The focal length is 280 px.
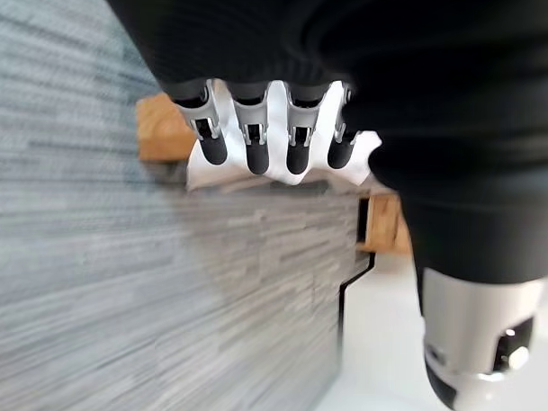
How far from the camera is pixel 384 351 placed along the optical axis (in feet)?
4.52

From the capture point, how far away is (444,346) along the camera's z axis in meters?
0.07

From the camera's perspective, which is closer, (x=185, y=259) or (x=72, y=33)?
(x=72, y=33)

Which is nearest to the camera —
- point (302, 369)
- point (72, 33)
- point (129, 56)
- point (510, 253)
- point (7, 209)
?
point (510, 253)

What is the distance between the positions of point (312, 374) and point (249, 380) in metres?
0.48

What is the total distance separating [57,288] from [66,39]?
45.6cm

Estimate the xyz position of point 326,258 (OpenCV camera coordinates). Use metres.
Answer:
(0.248, 0.253, 1.321)

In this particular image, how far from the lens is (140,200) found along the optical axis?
0.64 m

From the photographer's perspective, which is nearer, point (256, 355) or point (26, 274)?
point (26, 274)

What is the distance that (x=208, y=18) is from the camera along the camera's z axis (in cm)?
6.3

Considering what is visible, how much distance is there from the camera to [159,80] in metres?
0.09

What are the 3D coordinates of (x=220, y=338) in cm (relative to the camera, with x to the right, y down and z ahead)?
(-16.8, 41.6, 86.1)

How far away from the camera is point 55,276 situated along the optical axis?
0.53 m

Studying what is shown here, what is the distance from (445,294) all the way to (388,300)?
1464mm

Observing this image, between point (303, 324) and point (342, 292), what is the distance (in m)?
0.35

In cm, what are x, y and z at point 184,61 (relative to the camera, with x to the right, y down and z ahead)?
(-2.4, -3.8, 7.7)

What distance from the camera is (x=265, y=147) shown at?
0.17m

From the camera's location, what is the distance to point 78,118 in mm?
539

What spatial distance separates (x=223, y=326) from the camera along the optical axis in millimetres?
866

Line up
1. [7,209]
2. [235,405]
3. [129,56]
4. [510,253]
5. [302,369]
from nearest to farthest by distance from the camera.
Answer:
1. [510,253]
2. [7,209]
3. [129,56]
4. [235,405]
5. [302,369]

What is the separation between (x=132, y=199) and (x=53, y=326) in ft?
0.94

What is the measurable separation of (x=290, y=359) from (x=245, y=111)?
1.25 m
